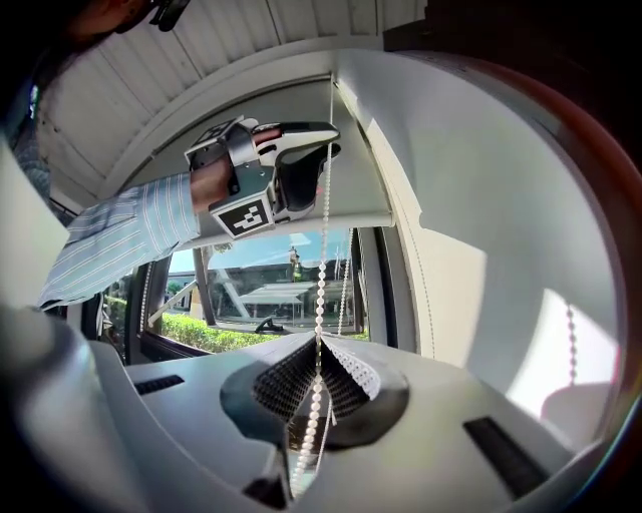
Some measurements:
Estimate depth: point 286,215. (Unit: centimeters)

around 18.7 cm

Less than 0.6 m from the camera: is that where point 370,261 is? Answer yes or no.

yes

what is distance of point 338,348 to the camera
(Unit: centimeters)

around 8.1 cm

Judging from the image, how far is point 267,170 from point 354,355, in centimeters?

around 16.6 cm

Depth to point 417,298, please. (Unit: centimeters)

around 21.3 cm

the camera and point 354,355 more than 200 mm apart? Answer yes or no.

no

